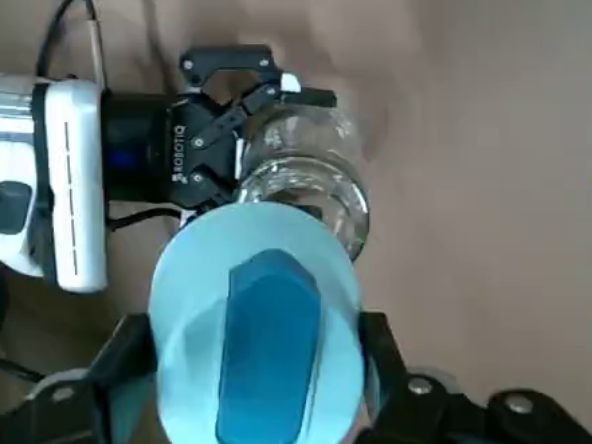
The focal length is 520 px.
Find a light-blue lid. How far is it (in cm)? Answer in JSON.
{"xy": [254, 348], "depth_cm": 11.8}
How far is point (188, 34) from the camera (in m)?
0.378
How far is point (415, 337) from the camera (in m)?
0.428
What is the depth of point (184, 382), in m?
0.122
